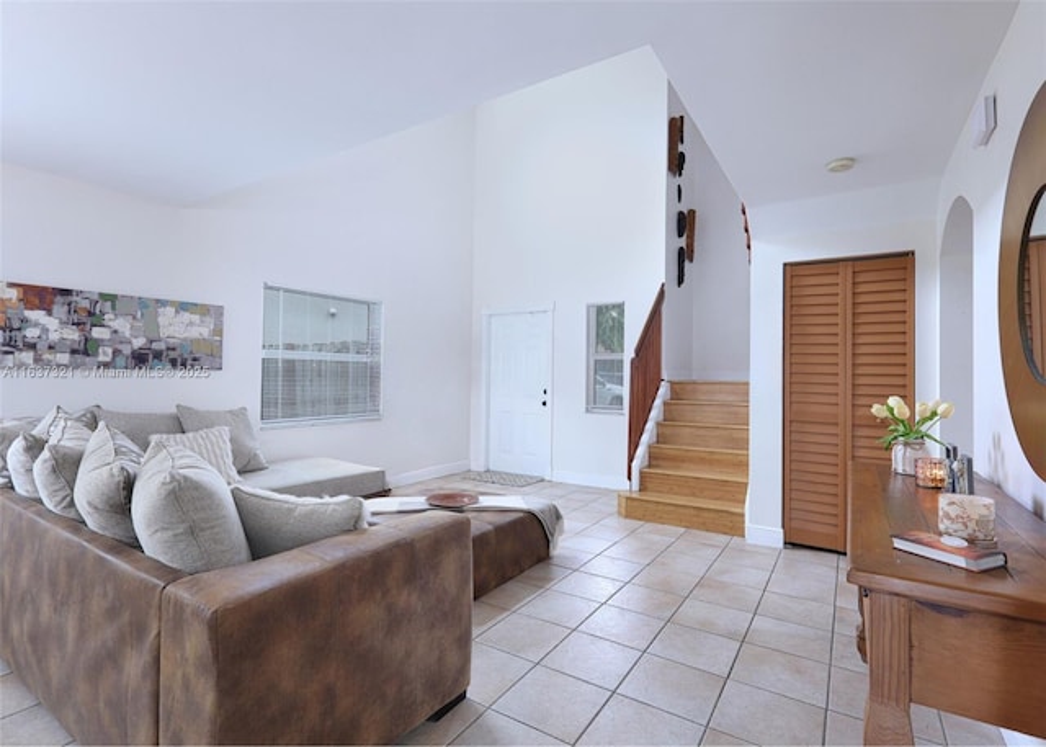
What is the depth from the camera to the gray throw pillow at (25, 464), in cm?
191.5
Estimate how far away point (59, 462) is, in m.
1.708
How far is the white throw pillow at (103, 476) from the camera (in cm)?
151.3
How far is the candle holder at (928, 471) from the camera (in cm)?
191.9
